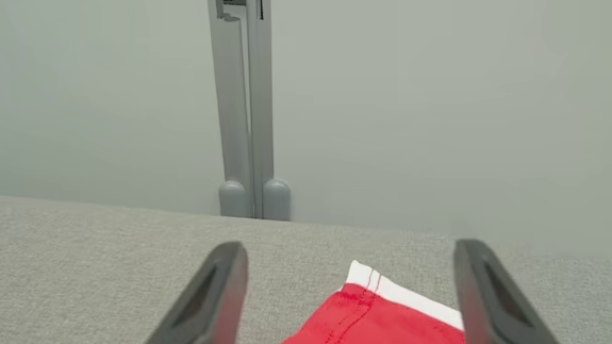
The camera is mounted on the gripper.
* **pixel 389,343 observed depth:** 8.3in
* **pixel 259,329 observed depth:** 12.5in
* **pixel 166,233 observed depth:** 15.9in
